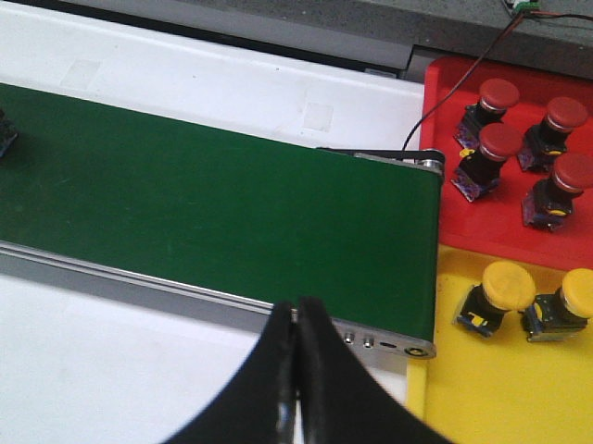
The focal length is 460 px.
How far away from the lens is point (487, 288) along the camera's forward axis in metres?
0.329

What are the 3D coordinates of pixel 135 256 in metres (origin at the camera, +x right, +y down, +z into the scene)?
(-0.115, 0.033, 0.334)

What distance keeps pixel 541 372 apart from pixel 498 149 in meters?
0.188

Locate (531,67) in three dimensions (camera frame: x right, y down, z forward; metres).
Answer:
(0.259, -0.156, 0.501)

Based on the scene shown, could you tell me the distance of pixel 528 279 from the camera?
0.332 meters

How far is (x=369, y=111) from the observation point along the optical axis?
524mm

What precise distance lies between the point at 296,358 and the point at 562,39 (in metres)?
0.504

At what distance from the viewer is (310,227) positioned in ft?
1.173

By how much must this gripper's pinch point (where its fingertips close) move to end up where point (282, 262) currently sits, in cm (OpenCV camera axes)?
(-1.1, 0.6, 22.3)

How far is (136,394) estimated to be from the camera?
1.145ft

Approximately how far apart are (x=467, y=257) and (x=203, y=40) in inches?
15.99

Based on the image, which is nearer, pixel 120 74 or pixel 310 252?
pixel 310 252

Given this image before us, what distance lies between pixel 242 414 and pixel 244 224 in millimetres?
290

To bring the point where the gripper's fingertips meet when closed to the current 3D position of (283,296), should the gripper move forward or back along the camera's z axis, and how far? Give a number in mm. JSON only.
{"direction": "forward", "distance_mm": 209}

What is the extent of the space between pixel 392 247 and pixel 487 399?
141 mm

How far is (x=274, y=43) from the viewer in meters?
0.562

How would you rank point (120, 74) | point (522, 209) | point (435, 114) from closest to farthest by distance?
1. point (522, 209)
2. point (435, 114)
3. point (120, 74)

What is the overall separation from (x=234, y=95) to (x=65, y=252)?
272mm

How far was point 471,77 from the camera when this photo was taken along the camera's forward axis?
0.526 meters

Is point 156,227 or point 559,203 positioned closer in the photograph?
point 156,227

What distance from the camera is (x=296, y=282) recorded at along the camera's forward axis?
0.332 metres

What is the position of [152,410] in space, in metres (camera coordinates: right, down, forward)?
(-0.105, 0.149, 0.344)

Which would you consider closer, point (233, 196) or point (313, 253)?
point (313, 253)

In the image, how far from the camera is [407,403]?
330mm

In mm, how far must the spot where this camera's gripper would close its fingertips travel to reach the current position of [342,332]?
213

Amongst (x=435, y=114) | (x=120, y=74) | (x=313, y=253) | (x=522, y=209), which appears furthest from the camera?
(x=120, y=74)

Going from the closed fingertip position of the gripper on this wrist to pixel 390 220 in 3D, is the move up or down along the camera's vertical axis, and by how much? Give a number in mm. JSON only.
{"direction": "up", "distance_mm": 25}
